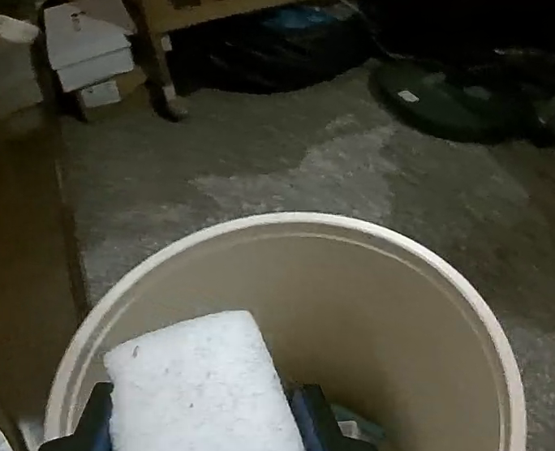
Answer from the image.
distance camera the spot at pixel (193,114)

~105.5 cm

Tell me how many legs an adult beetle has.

An adult beetle has six legs.

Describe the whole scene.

A round beige bin stands on a grey floor, with a white block held by dark gripper jaws over its opening. Behind it are some stacked boxes, what looks like a wooden furniture leg, a dark plastic bag and a dark green round object. The room is dimly lit.

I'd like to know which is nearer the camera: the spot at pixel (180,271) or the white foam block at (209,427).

The white foam block at (209,427)

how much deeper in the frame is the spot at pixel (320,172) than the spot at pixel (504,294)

~20.1 cm

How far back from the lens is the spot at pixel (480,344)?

~26.9 cm

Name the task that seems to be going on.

Putting a white block into a bin.

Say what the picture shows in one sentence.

A gripper is holding a pale rectangular block over an open round bin in a dim, cluttered room.

